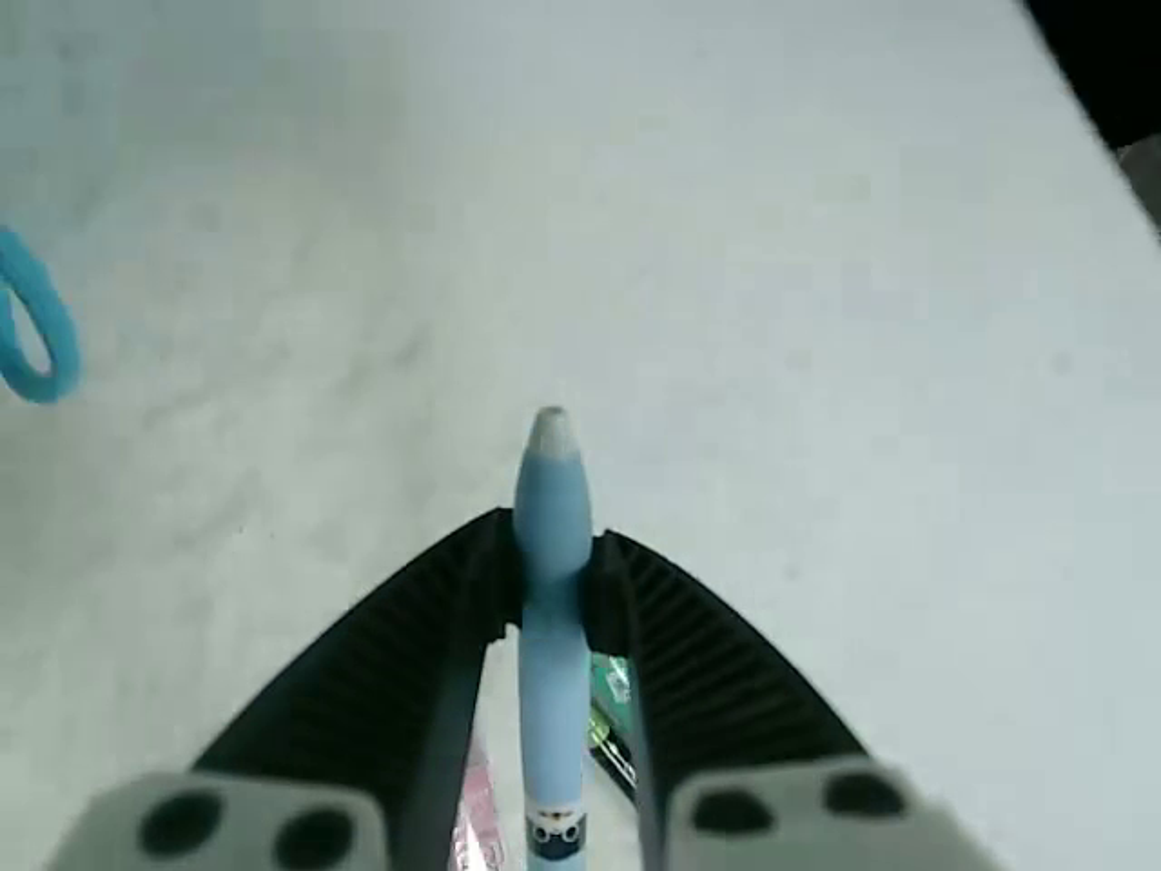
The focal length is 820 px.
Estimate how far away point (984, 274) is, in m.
0.281
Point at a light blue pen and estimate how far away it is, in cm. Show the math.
Pixel: (548, 492)
Edge pixels: (519, 638), (585, 638)
Size in the image = 585 - 519 = 66 px
True size ≈ 1.1 cm
Depth = focal length · true size / size in the image = 820 · 1.1 / 66 = 13.7 cm
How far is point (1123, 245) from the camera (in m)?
0.298
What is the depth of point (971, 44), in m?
0.272
